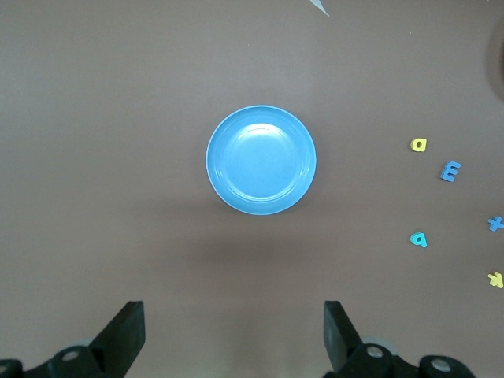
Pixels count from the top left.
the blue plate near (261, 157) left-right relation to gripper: Right
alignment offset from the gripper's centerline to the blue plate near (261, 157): Right: 2 cm, then up: 9 cm
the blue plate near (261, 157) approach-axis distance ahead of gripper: 41 cm
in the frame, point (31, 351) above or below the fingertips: Below
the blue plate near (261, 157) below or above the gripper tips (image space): Above
